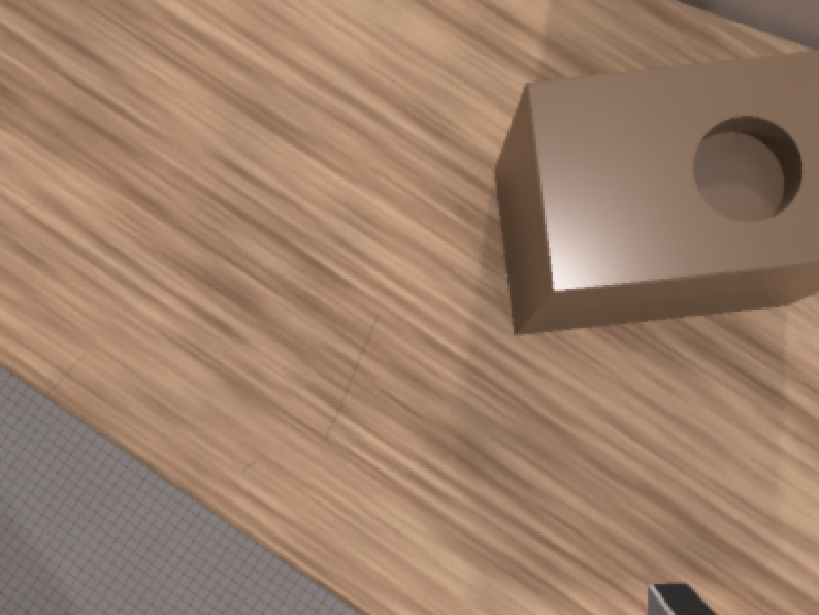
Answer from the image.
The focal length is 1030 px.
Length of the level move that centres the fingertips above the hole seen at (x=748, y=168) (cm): 13.0 cm
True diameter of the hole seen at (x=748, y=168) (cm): 2.5 cm
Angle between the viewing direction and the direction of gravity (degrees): 10°
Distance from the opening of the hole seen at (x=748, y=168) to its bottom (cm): 1.1 cm
